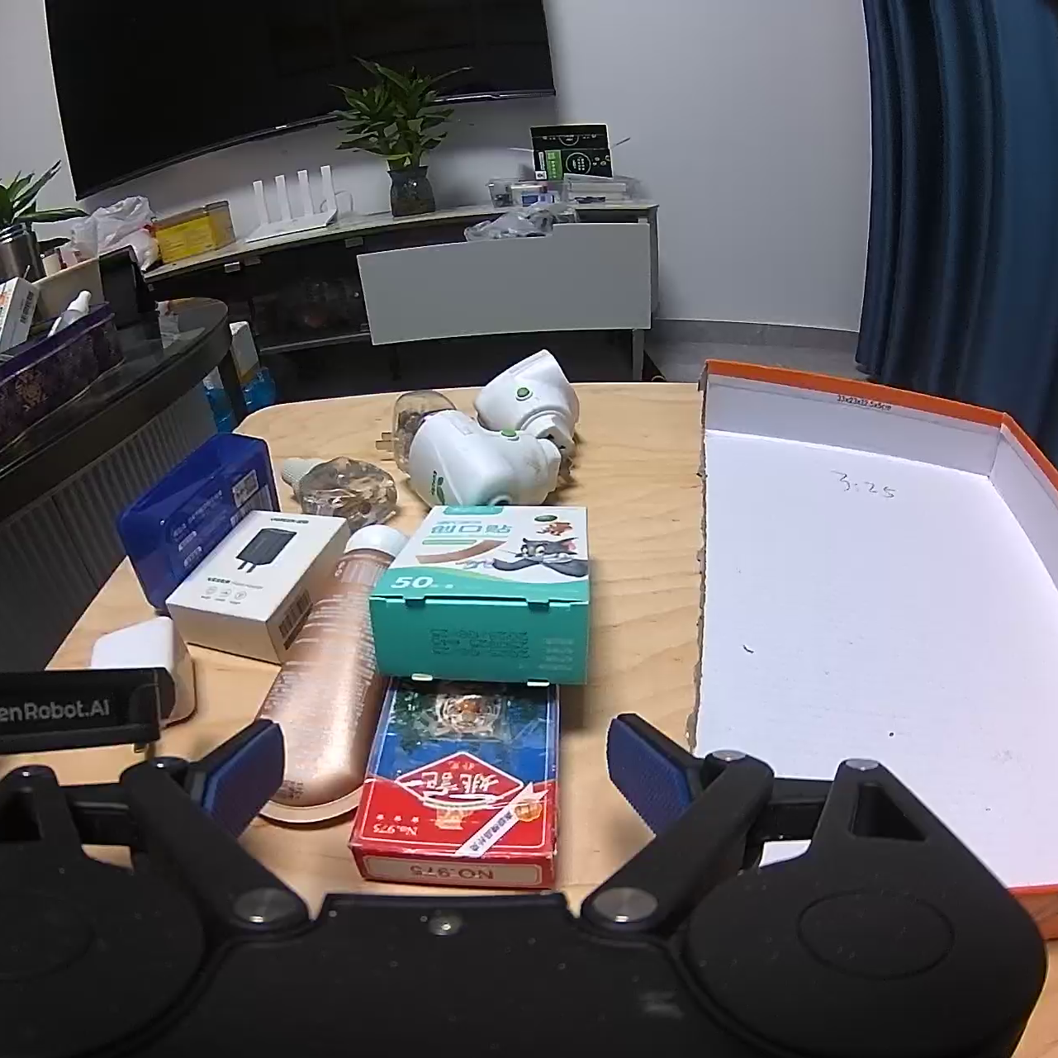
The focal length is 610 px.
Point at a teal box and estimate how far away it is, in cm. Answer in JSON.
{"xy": [483, 591], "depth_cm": 18.2}
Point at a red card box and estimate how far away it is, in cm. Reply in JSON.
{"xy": [462, 789], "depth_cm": 16.9}
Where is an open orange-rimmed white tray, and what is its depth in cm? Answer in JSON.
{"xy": [855, 579], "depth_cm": 23.8}
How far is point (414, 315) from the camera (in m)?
1.189
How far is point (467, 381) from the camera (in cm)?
146.7
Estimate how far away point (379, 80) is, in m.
1.126
